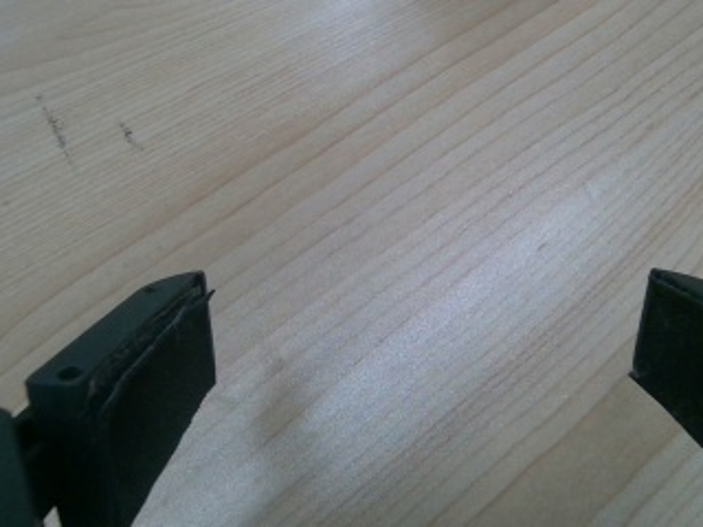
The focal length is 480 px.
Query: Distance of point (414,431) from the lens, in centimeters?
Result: Somewhere near 12.4 centimeters.
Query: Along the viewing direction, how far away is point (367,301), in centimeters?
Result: That's 14.0 centimeters.
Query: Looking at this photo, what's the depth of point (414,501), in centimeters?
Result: Close to 11.7 centimeters.
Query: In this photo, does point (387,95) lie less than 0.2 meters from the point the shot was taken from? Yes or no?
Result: yes
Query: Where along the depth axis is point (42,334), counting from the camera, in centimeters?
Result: 14.3 centimeters, roughly.
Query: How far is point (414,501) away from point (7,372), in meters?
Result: Around 0.119 meters.
